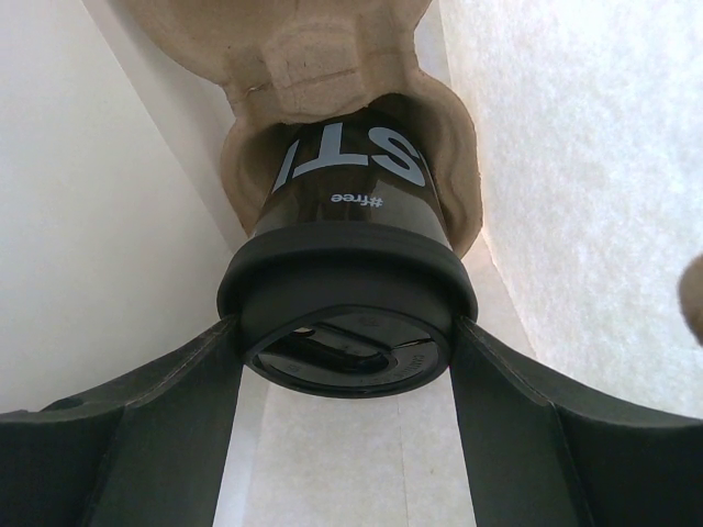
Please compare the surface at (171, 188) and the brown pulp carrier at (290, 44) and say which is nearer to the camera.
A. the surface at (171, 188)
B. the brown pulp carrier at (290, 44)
B
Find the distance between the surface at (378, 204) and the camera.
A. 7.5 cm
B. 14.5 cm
B
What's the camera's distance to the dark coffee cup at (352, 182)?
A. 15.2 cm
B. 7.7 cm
A
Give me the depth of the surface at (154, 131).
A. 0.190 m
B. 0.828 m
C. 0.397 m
A
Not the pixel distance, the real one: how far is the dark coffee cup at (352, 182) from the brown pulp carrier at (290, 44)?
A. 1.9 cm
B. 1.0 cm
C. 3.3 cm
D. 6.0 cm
D
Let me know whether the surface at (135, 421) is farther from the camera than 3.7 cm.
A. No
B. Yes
B
